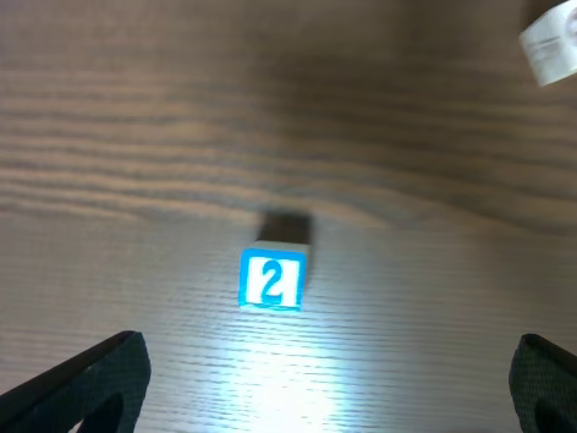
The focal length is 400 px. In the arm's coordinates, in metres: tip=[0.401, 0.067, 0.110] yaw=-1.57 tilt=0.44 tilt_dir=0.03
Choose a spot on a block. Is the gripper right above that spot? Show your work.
Block: pixel (271, 278)
Going straight down, the gripper lands at: (326, 270)
Gap right in the picture ≈ -0.026 m
Gap up in the picture ≈ 0.002 m
Picture right, in the arm's axes = (cos(yaw), sin(yaw)) = (cos(-1.57), sin(-1.57)) = (0.001, -1.000)
Picture up, in the arm's axes = (-sin(yaw), cos(yaw)) = (1.000, 0.001)
Move = gap right × picture right + gap up × picture up = -0.026 × (0.001, -1.000) + 0.002 × (1.000, 0.001) = (0.002, 0.026) m
Target = tip + move = (0.401, 0.067) + (0.002, 0.026) = (0.403, 0.093) m
Length of the move = √(0.002² + 0.026²) = 0.026 m
Lined up (within 0.02 m)? 0.026 ≥ 0.02, so no
